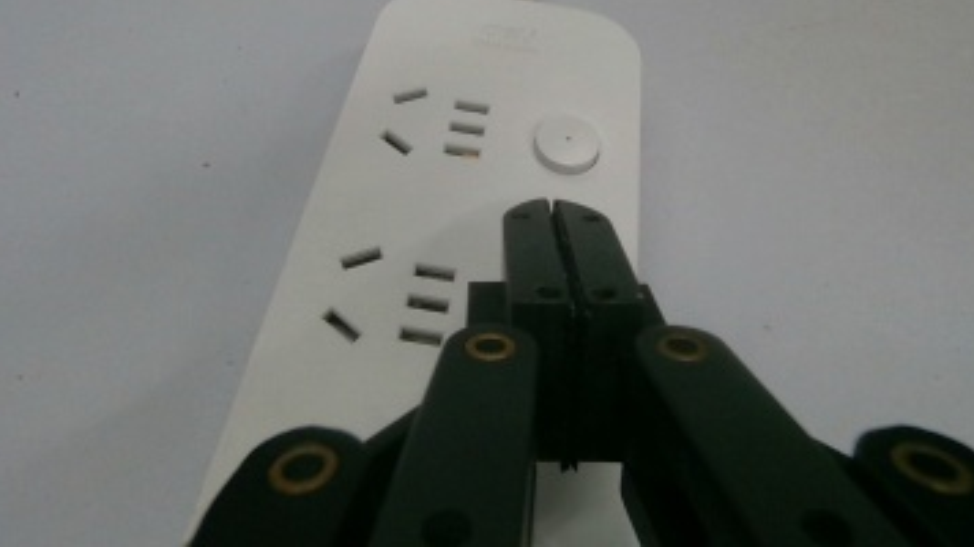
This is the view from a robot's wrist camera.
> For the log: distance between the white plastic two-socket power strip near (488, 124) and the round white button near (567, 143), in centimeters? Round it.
About 2 centimeters, straight-line.
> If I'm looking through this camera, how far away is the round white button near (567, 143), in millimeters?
Estimated at 130 millimeters.
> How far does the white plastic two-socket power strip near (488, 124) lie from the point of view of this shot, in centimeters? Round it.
Roughly 13 centimeters from the viewpoint.
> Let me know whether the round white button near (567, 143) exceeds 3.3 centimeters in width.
no
